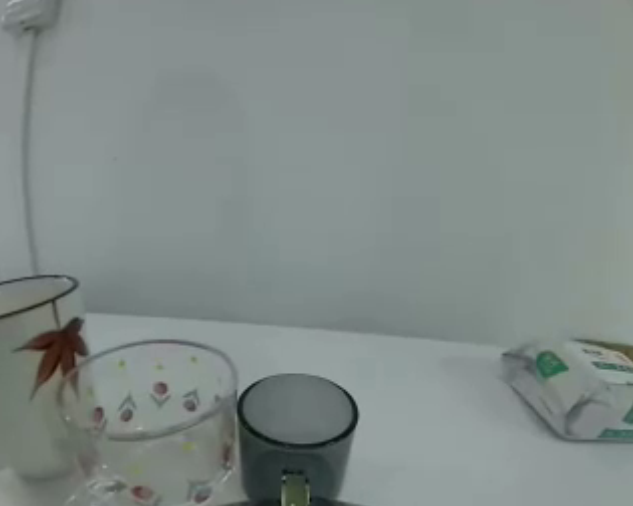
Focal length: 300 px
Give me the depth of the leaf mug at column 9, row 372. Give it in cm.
8.3 cm
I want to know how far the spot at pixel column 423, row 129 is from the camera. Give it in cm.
47.2 cm
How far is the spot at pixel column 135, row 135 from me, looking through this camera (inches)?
16.2 in
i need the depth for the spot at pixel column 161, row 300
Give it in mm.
450 mm
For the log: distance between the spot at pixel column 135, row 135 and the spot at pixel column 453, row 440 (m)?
0.523 m
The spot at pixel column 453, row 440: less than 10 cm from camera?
no
